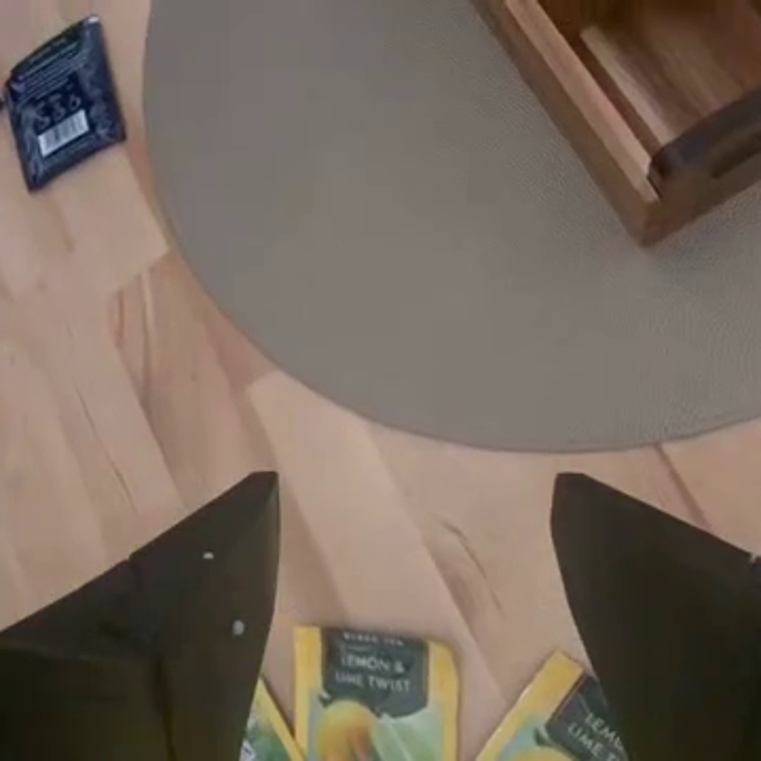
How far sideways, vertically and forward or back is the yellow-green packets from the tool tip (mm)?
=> 6mm left / 147mm down / 109mm forward.
